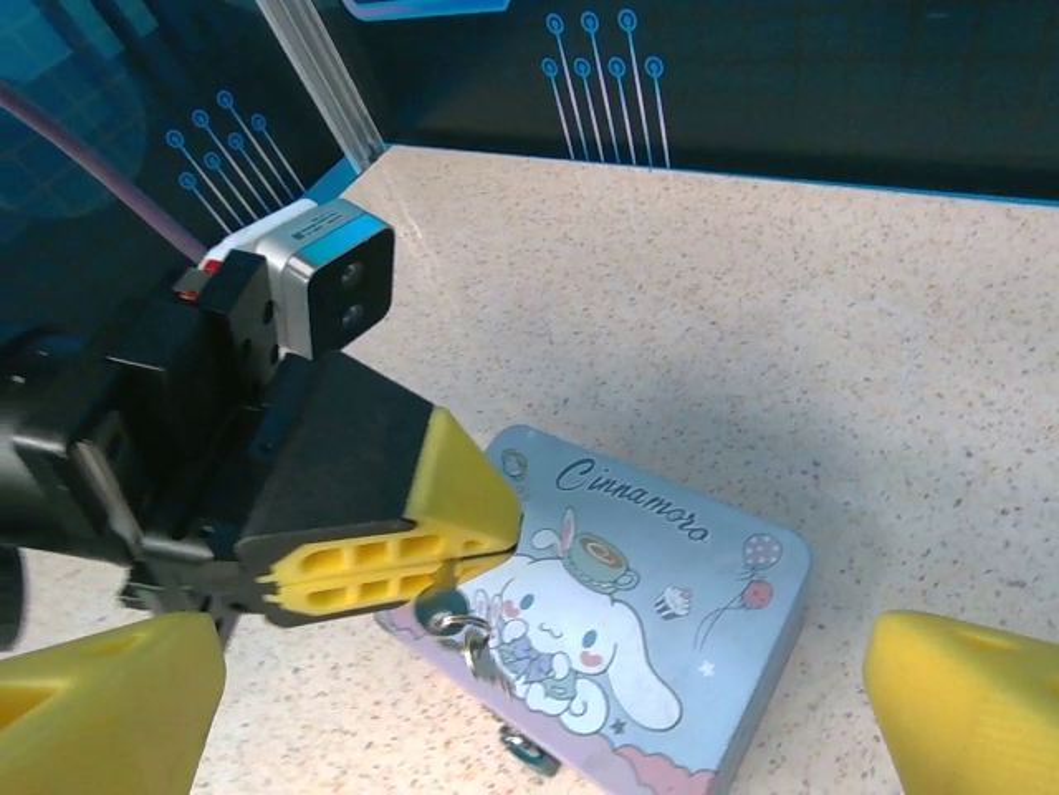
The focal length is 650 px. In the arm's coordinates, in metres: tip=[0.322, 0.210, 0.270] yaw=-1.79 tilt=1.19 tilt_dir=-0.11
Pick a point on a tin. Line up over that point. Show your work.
Tin: pixel (695, 580)
Spot straight below the gripper: below the picture
Error right in the picture ≈ 0.018 m
Error up in the picture ≈ 0.091 m
Picture right, in the arm's axes = (cos(yaw), sin(yaw)) = (cos(-1.79), sin(-1.79)) = (-0.217, -0.976)
Picture up, in the arm's axes = (-sin(yaw), cos(yaw)) = (0.976, -0.217)
Move = error right × picture right + error up × picture up = 0.018 × (-0.217, -0.976) + 0.091 × (0.976, -0.217) = (0.085, -0.037) m
Target = tip + move = (0.322, 0.210) + (0.085, -0.037) = (0.407, 0.173) m
Distance to move = √(0.085² + (-0.037)²) = 0.093 m
Lined up before the move (within 0.02 m)? 0.093 ≥ 0.02, so no
